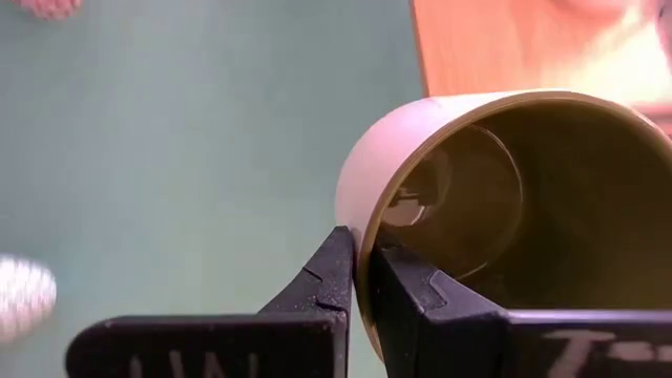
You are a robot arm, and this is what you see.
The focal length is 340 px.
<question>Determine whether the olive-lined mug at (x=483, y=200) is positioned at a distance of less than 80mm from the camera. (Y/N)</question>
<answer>N</answer>
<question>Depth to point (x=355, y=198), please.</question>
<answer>106mm</answer>
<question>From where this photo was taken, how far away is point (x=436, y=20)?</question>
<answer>274mm</answer>
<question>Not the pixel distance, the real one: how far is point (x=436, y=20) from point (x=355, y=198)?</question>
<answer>231mm</answer>
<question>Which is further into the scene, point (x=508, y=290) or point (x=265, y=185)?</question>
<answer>point (x=265, y=185)</answer>
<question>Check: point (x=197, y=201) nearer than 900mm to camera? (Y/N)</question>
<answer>Y</answer>
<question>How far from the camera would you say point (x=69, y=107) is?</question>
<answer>387mm</answer>
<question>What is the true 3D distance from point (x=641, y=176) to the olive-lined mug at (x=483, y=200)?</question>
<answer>53mm</answer>
